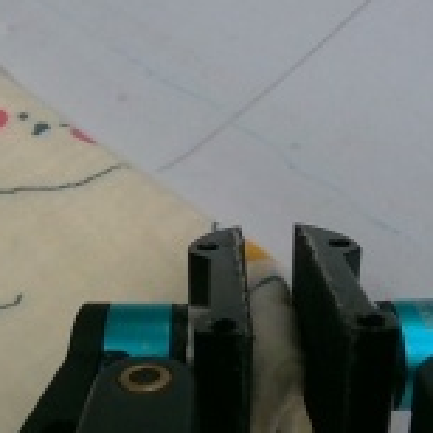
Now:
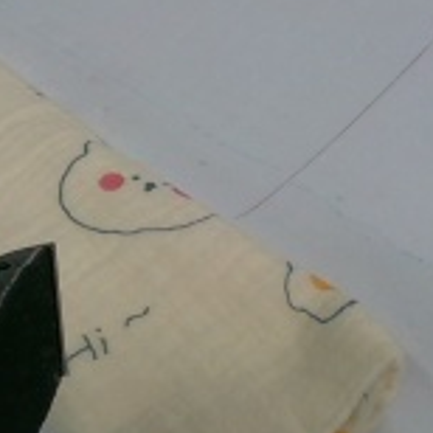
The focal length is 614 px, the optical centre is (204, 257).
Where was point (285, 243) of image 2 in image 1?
[221, 204]
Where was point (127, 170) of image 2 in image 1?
[14, 105]
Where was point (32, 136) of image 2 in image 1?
out of view
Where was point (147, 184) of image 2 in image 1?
[37, 124]
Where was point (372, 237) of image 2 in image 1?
[336, 199]
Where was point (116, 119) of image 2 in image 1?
[22, 41]
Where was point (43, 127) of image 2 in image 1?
out of view
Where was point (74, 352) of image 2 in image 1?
out of view
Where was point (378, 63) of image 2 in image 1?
out of view
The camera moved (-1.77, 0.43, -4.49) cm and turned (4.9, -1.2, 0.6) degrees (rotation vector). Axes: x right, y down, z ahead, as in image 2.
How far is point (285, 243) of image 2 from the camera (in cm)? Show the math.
Same point in image 1: (221, 204)
Lens distortion: small
Without the rotation = (221, 204) rotated by (-4.9, 1.2, -0.6) degrees = (234, 256)
Shift in x = 234 - 285 = -51 px
Pixels from centre = 234 - 204 = 30 px
Depth = (focal length · move right - pixels from centre · move ahead) / shift = (614 · (-1.77) - 30 · (-4.49)) / (-51) = (-1086.78 - (-134.7)) / (-51) = -952.08 / (-51) = 18.7 cm
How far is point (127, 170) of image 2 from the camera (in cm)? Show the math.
Same point in image 1: (14, 105)
Lens distortion: small
Without the rotation = (14, 105) rotated by (-4.9, 1.2, -0.6) degrees = (30, 162)
Shift in x = 30 - 127 = -97 px
Pixels from centre = 30 - 204 = -174 px
Depth = (focal length · move right - pixels from centre · move ahead) / shift = (614 · (-1.77) - (-174) · (-4.49)) / (-97) = (-1086.78 - 781.26) / (-97) = -1868.04 / (-97) = 19.3 cm
